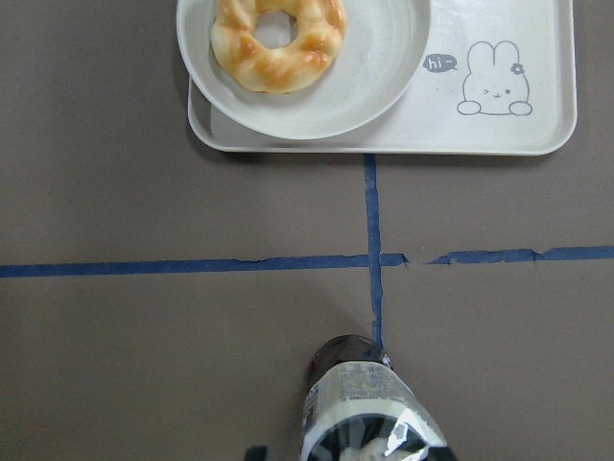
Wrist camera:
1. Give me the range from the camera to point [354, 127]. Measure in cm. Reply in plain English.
Approximately 33.5 cm.
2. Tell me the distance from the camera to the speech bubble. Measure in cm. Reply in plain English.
It's 36.7 cm away.
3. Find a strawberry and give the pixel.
This photo doesn't show any strawberry.
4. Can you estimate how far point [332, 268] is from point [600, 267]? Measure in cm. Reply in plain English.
Straight line: 21.2 cm.
